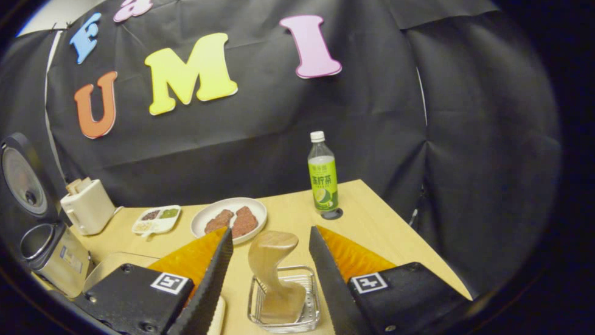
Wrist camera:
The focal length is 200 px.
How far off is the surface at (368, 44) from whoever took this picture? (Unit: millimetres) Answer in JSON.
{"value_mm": 570}

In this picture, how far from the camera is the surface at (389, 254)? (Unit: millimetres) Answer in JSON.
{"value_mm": 298}

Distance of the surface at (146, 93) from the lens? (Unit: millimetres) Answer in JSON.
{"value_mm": 512}

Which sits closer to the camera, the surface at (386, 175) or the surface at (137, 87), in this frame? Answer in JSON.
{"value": "surface at (137, 87)"}

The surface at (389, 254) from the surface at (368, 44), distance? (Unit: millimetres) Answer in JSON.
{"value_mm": 756}

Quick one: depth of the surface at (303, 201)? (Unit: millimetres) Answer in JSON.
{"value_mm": 537}

